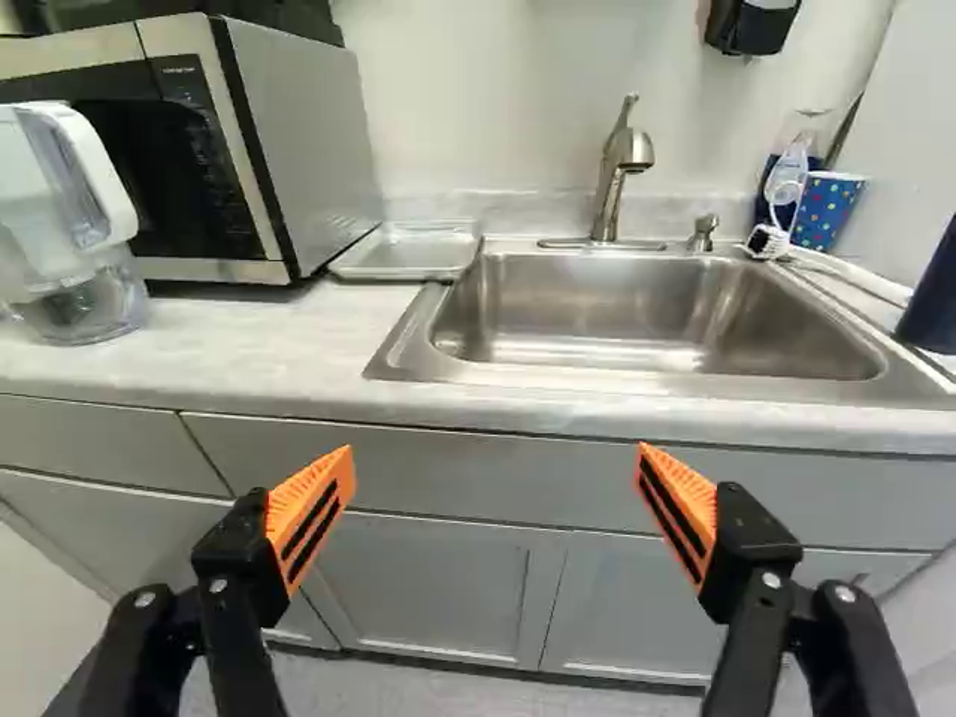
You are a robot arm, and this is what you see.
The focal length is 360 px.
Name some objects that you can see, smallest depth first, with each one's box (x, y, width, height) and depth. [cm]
- stainless steel microwave: [0, 13, 382, 271], 41.1 cm
- black soap dispenser: [705, 0, 97, 57], 55.0 cm
- gray cabinet: [542, 533, 386, 151], 55.4 cm
- gray cabinet: [305, 512, 260, 157], 57.5 cm
- blue polka dot cup: [790, 170, 76, 82], 58.9 cm
- stainless steel sink: [366, 240, 578, 163], 70.0 cm
- metal faucet: [686, 214, 34, 40], 70.4 cm
- metal tray: [329, 220, 153, 62], 71.5 cm

